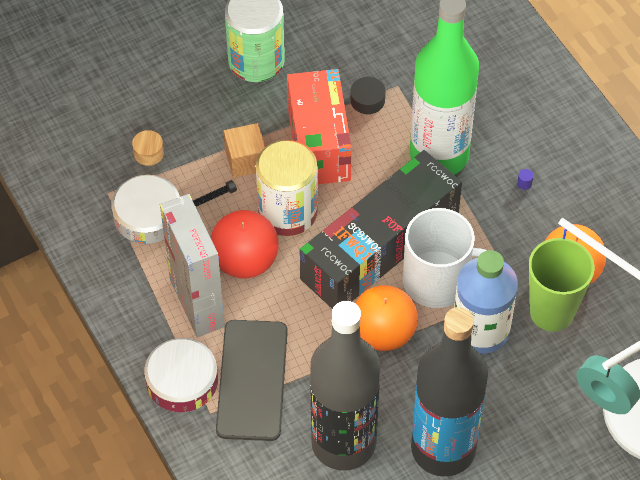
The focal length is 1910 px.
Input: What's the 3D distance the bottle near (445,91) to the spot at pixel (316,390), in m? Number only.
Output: 0.42
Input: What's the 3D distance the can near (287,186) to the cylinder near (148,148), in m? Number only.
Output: 0.23
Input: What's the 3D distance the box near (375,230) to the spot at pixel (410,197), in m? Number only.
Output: 0.06
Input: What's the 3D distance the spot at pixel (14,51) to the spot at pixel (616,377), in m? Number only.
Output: 0.96
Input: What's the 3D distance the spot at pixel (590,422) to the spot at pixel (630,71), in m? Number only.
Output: 1.34
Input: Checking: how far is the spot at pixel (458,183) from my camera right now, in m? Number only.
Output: 2.33
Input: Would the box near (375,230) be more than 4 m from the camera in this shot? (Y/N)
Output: N
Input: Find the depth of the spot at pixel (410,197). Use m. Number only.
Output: 2.32
